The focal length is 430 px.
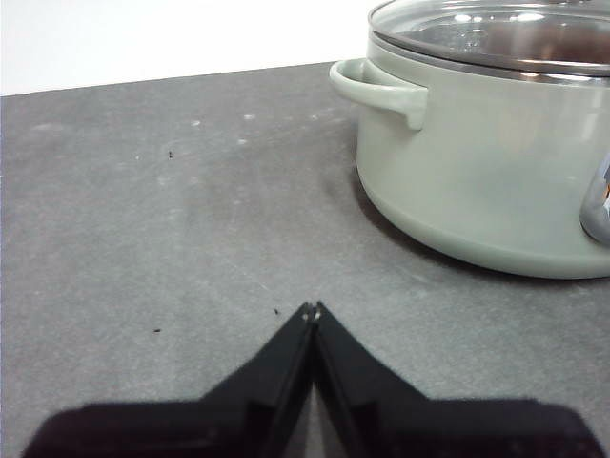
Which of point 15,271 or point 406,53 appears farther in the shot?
point 15,271

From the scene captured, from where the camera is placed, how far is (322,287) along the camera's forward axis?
0.944ft

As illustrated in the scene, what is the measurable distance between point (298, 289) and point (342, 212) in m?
0.097

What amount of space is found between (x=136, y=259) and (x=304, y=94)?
1.187 ft

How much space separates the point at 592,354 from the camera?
238mm

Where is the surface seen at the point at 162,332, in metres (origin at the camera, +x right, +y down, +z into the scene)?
(-0.090, 0.062, 0.261)

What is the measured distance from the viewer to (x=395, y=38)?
0.831 feet

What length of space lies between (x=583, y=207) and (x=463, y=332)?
93mm

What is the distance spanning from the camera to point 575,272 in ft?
0.839

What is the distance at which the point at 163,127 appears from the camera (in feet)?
1.691

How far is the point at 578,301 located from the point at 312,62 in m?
0.588

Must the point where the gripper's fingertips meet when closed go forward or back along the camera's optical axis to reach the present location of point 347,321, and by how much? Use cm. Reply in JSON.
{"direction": "forward", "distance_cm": 13.1}

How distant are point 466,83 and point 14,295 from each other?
1.017 feet

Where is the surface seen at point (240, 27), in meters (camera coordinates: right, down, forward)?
(-0.110, -0.311, 0.668)

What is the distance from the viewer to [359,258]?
31.1 centimetres

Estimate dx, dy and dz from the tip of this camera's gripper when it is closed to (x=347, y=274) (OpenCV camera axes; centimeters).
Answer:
(2.4, 0.4, 16.5)

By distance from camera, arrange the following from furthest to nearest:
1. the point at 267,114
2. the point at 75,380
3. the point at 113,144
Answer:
the point at 267,114 → the point at 113,144 → the point at 75,380

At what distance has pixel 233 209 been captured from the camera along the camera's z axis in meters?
0.369

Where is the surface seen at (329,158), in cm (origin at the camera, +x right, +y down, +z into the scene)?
(1.7, -7.2, 43.8)

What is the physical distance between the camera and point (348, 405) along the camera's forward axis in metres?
0.077

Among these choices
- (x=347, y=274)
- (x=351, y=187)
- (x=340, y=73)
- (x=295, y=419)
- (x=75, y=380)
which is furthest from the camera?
(x=351, y=187)

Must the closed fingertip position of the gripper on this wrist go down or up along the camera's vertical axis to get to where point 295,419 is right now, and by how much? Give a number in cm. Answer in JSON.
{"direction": "down", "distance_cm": 1.9}

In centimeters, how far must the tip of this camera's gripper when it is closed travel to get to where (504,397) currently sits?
14.3

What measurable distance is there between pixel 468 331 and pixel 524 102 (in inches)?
5.09

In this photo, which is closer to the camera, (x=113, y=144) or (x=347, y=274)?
(x=347, y=274)

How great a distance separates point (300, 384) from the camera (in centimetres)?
10.5

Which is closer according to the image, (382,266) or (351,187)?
(382,266)
